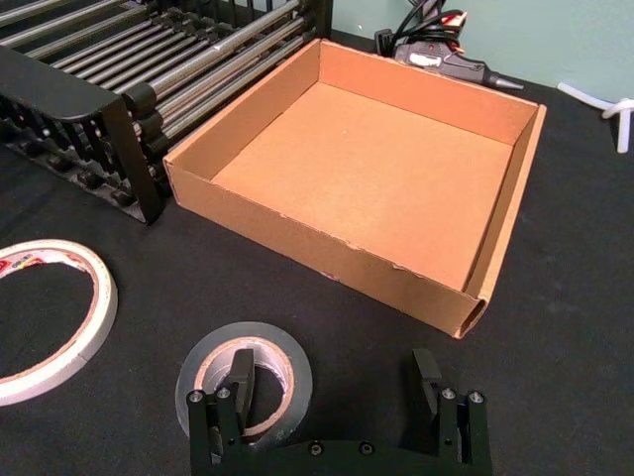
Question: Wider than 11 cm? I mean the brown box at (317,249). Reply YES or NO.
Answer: YES

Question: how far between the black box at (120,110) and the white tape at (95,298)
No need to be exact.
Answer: About 10 cm

